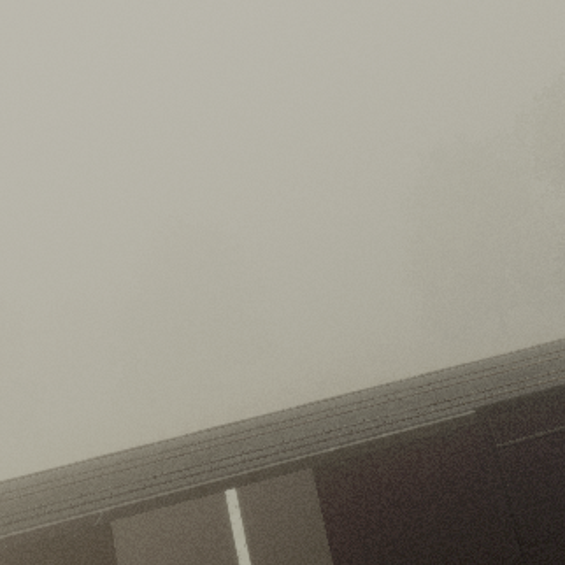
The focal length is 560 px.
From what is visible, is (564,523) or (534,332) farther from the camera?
(534,332)

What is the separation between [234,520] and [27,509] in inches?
671

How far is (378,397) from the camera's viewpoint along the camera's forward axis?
944 centimetres

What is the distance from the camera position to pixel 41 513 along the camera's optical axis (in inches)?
314

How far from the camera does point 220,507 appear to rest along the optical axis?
37.0 feet

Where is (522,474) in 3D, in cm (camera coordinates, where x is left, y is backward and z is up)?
(-342, -830, -269)

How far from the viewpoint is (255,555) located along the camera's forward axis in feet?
37.0

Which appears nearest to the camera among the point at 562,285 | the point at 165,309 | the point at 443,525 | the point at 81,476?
the point at 443,525

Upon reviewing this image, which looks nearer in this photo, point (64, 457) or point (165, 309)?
point (64, 457)

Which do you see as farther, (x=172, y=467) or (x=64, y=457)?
(x=64, y=457)

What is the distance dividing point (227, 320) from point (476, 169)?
28153mm

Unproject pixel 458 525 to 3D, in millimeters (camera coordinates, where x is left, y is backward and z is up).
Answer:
(-2454, -8169, -3313)

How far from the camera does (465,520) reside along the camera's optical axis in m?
8.18

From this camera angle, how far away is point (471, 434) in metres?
8.25

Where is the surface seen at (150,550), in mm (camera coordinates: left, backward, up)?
(2455, -11138, -4907)

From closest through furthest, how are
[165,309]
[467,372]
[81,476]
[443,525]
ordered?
[443,525] < [81,476] < [467,372] < [165,309]
